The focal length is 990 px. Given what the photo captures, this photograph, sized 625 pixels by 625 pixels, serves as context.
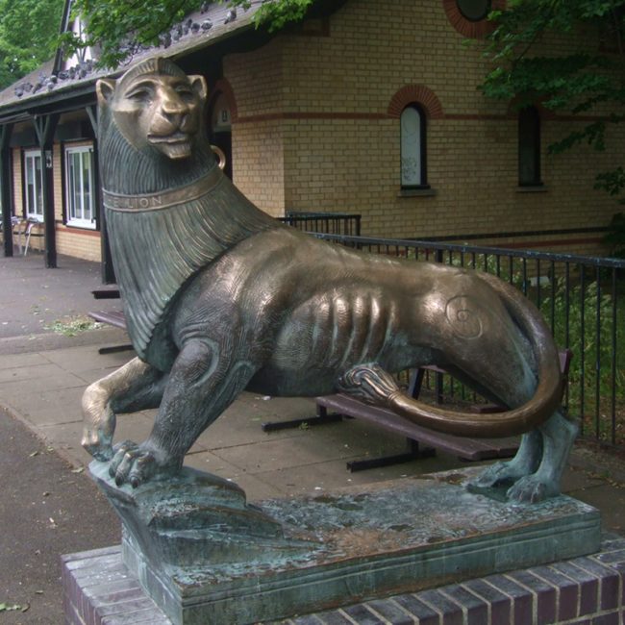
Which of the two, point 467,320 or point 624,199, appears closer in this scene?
point 467,320

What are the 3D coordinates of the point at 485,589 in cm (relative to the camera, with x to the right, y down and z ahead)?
(56, 90, 322)

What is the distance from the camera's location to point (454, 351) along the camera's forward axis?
128 inches

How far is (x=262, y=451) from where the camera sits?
7.17 metres

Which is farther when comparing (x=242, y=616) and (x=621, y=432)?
(x=621, y=432)

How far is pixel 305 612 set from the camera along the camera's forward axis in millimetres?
3047

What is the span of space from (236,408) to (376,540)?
5312 millimetres

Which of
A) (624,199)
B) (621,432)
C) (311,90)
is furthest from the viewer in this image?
(624,199)

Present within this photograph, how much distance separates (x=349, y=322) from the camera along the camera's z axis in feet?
10.5

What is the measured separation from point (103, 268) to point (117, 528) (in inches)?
475

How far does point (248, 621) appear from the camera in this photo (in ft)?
9.75

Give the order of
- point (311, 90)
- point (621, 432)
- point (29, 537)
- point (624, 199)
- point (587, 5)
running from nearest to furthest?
point (29, 537), point (621, 432), point (587, 5), point (311, 90), point (624, 199)

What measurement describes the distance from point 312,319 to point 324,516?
0.77 meters

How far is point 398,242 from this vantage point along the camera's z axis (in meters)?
8.02

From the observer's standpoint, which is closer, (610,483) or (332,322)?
(332,322)

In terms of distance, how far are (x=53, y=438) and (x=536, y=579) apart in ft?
16.7

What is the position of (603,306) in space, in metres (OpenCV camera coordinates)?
(2.81, -0.06, 9.57)

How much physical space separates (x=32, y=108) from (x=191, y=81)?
743 inches

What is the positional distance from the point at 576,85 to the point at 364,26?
11.0ft

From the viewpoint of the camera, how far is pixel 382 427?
272 inches

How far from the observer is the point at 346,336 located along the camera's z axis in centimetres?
321

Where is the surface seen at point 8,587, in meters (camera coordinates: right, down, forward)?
(-1.50, 1.36, 4.88)

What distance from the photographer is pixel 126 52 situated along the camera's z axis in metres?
14.1
